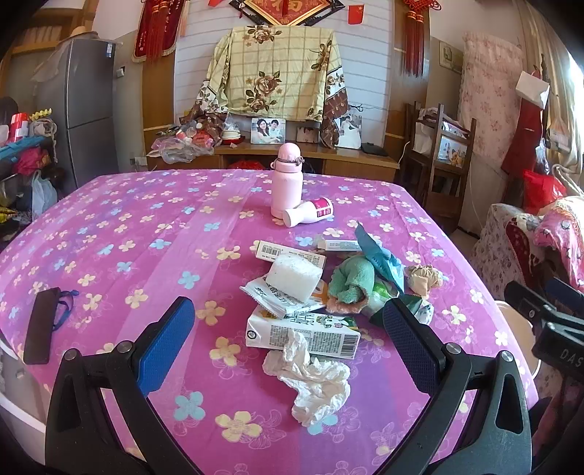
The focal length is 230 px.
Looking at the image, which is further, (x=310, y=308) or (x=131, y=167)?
(x=131, y=167)

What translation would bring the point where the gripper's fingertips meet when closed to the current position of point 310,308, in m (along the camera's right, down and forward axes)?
(0.024, 0.045, 0.119)

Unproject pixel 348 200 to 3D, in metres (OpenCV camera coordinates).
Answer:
(0.172, -0.114, 0.641)

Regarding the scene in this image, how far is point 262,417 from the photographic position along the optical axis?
0.566ft

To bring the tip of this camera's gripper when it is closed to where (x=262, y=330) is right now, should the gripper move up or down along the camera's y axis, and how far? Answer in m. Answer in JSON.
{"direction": "down", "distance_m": 0.061}

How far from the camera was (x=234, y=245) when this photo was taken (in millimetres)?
419

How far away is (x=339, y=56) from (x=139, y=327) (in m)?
1.800

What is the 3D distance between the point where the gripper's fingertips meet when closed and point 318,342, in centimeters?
11.4

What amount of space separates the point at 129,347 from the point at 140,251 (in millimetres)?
397

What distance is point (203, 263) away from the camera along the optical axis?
36.9 centimetres

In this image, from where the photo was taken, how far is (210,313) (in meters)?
0.282

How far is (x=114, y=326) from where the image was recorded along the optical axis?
232 millimetres

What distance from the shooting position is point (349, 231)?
1.614 ft

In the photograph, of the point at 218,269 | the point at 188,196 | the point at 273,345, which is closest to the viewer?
the point at 273,345

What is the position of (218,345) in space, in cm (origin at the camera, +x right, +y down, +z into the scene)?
(-8.7, 13.0, 24.2)

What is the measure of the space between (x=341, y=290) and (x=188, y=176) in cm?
72.0

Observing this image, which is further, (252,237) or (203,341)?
(252,237)

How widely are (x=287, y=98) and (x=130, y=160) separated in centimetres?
159.8

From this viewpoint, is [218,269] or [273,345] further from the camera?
[218,269]

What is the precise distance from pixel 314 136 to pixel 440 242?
4.650 ft

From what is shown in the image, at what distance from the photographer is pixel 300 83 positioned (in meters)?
1.319

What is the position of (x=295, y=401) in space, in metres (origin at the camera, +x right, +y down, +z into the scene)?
(0.006, 0.163, 0.183)

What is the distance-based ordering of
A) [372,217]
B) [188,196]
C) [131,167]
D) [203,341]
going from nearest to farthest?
1. [203,341]
2. [372,217]
3. [188,196]
4. [131,167]

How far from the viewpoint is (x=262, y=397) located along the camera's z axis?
19.3 cm

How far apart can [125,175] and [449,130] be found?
6.396 ft

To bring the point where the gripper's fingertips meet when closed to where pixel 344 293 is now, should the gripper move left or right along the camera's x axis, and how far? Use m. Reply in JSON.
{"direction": "right", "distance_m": 0.067}

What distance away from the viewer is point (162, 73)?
1284 millimetres
